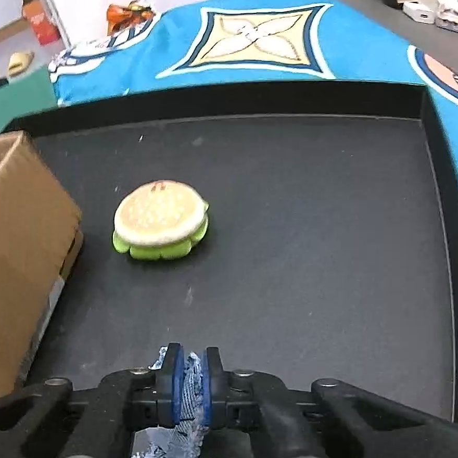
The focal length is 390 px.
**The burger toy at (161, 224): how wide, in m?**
about 0.060 m

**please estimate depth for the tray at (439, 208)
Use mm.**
about 218 mm

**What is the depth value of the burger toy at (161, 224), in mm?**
about 229 mm

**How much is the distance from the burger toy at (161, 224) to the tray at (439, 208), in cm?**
about 18.2 cm

